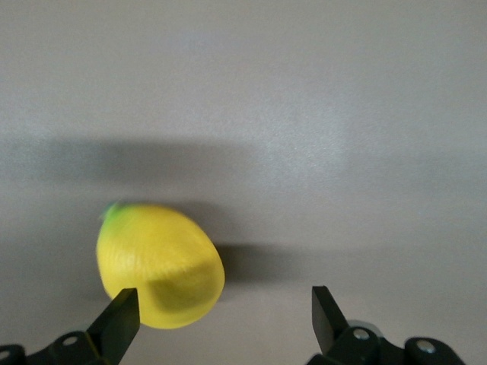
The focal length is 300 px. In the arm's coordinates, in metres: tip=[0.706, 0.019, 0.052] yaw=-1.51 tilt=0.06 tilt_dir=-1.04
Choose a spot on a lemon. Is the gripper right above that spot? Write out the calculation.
Lemon: pixel (160, 266)
Going straight down, the gripper lands at: (225, 277)
Error right in the picture ≈ -0.035 m
Error up in the picture ≈ 0.016 m
Picture right, in the arm's axes = (cos(yaw), sin(yaw)) = (cos(-1.51), sin(-1.51)) = (0.061, -0.998)
Picture up, in the arm's axes = (-sin(yaw), cos(yaw)) = (0.998, 0.061)
Move = error right · picture right + error up · picture up = -0.035 · (0.061, -0.998) + 0.016 · (0.998, 0.061) = (0.014, 0.036) m
Goal = tip + move = (0.706, 0.019) + (0.014, 0.036) = (0.720, 0.055) m
Distance to move = √(0.014² + 0.036²) = 0.039 m
Lined up (within 0.02 m)? 0.039 ≥ 0.02, so no
